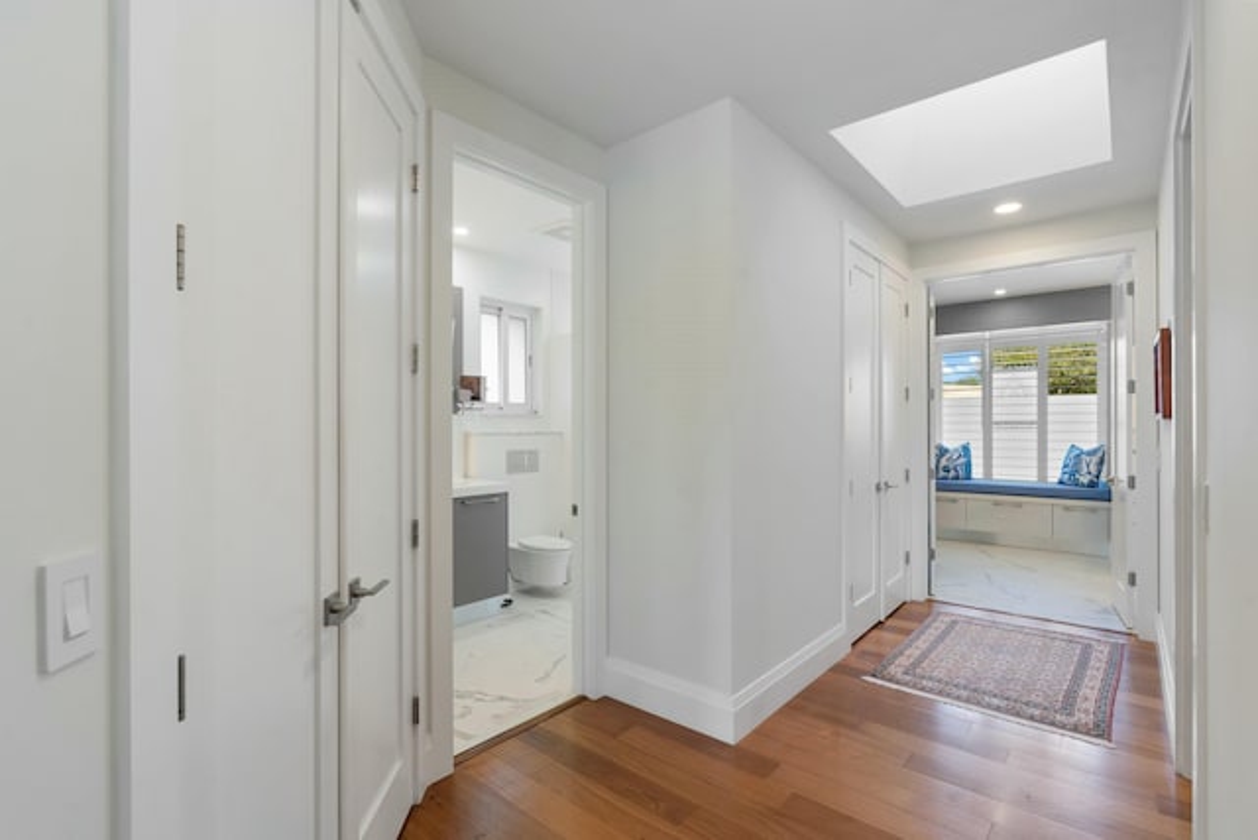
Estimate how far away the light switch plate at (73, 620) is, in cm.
65.6
